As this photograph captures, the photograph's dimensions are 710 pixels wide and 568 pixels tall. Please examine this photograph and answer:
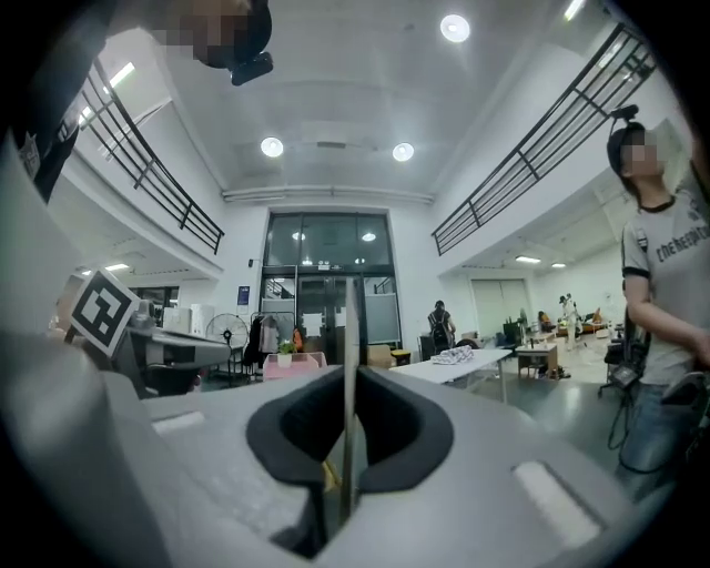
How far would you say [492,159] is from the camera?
92.63 inches

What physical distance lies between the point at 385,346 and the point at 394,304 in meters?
1.183

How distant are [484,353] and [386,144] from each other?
4.612 metres

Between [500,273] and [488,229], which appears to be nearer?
[488,229]

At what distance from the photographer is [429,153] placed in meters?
3.518

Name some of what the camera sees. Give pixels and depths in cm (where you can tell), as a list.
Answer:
- notebook [351,323]
- organizer [296,362]: 83.5 cm

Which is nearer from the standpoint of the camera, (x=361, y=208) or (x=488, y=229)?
(x=488, y=229)

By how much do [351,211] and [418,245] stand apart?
2244mm

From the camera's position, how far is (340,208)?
15.085 feet

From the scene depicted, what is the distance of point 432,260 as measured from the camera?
4468 mm

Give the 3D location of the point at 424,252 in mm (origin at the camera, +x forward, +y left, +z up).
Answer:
(4496, -1919, 918)

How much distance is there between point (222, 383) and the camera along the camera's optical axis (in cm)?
254.3

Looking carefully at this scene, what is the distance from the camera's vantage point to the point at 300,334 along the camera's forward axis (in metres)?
3.447

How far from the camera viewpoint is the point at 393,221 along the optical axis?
15.167 ft

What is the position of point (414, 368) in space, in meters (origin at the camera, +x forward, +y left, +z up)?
(1.339, -0.508, -0.742)

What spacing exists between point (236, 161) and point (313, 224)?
8.994 ft

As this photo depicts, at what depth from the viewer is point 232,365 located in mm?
2864
